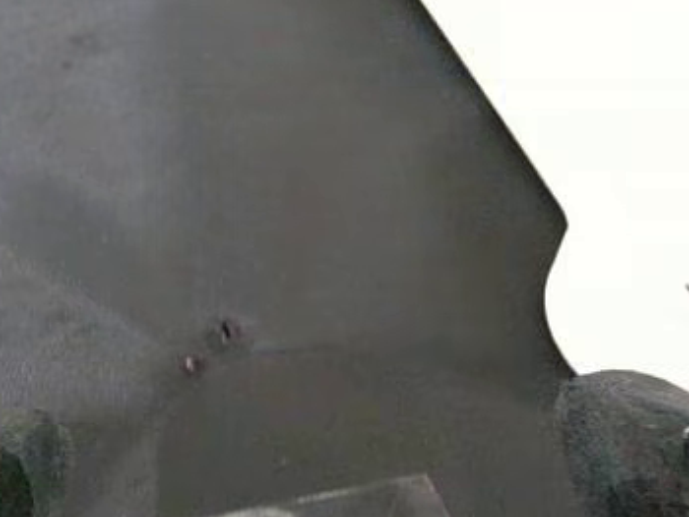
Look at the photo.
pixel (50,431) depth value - 9.3 centimeters
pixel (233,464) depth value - 14.6 centimeters
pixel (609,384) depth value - 9.3 centimeters
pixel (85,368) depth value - 15.1 centimeters
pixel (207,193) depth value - 18.6 centimeters
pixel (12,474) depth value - 7.9 centimeters
